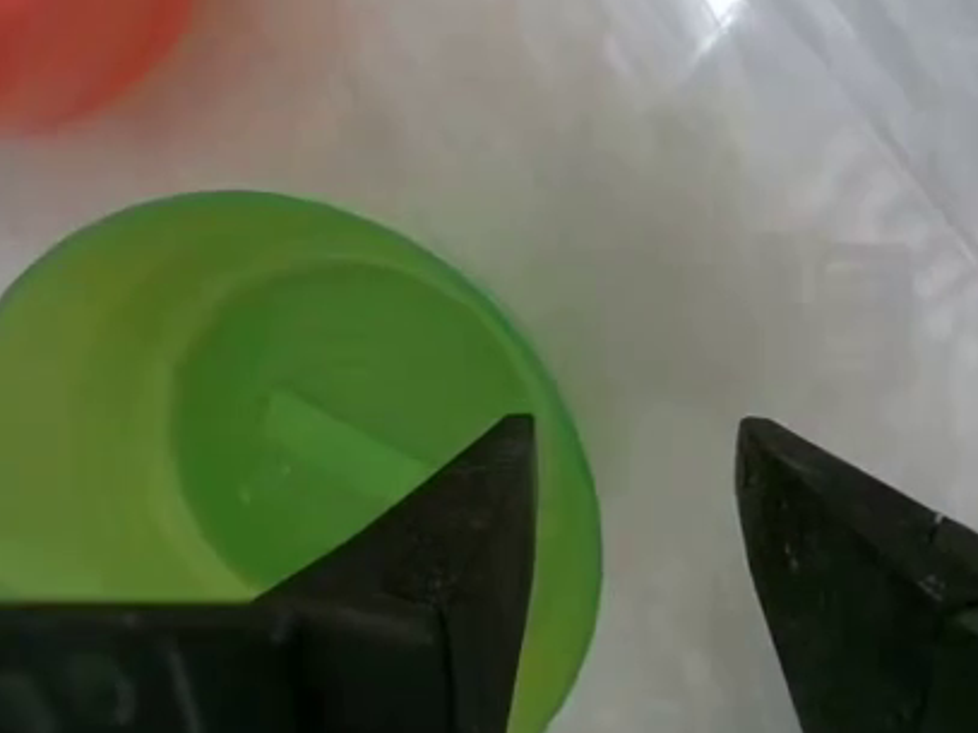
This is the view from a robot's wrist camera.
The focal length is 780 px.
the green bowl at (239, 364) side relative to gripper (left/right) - left
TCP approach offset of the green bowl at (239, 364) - 64 mm
